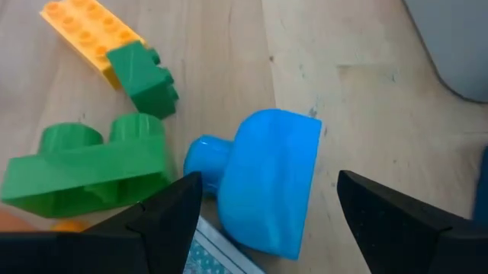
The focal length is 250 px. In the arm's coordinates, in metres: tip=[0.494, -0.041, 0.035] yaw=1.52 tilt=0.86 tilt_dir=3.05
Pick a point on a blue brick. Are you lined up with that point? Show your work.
Blue brick: at (268, 186)
Going straight down, the gripper lands at: (268, 179)
Gap right in the image ≈ -0.002 m
Gap up in the image ≈ -0.005 m
Image right, in the arm's axes = (cos(yaw), sin(yaw)) = (cos(1.52), sin(1.52)) = (0.051, 0.999)
Image up, in the arm's axes = (-sin(yaw), cos(yaw)) = (-0.999, 0.051)
Move = gap right × image right + gap up × image up = -0.002 × (0.051, 0.999) + (-0.005) × (-0.999, 0.051) = (0.005, -0.002) m
New position = tip + move = (0.494, -0.041) + (0.005, -0.002) = (0.499, -0.043) m
Distance to move = √(0.005² + (-0.002)²) = 0.005 m
Lined up (within 0.02 m)? 0.005 < 0.02, so yes
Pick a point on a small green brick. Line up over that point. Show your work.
Small green brick: at (146, 80)
Going straight down, the gripper lands at: (268, 179)
Gap right in the image ≈ -0.060 m
Gap up in the image ≈ 0.047 m
Image right, in the arm's axes = (cos(yaw), sin(yaw)) = (cos(1.52), sin(1.52)) = (0.051, 0.999)
Image up, in the arm's axes = (-sin(yaw), cos(yaw)) = (-0.999, 0.051)
Move = gap right × image right + gap up × image up = -0.060 × (0.051, 0.999) + 0.047 × (-0.999, 0.051) = (-0.050, -0.058) m
New position = tip + move = (0.494, -0.041) + (-0.050, -0.058) = (0.444, -0.099) m
Distance to move = √((-0.050)² + (-0.058)²) = 0.077 m
Already lined up (within 0.02 m)? 0.077 ≥ 0.02, so no
